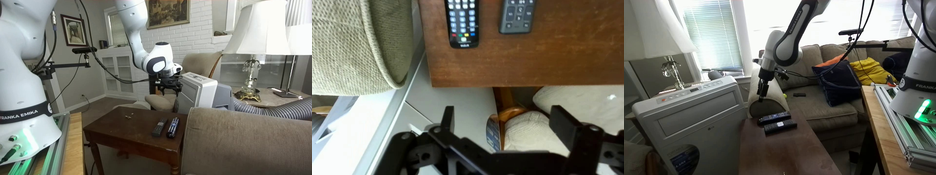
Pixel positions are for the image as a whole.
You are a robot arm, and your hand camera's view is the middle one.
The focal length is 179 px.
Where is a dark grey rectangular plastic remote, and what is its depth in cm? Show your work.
Location: (517, 16)
Edges: (502, 14), (532, 19)
Apparent size = sqrt((532 - 502)**2 + (19 - 14)**2) = 30 px
Actual size ~ 4.7 cm
Distance = focal length * actual size / apparent size = 179 * 4.7 / 30 = 28.0 cm
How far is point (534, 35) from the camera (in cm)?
30.8
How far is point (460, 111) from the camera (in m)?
0.505
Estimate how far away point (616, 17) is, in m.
0.292
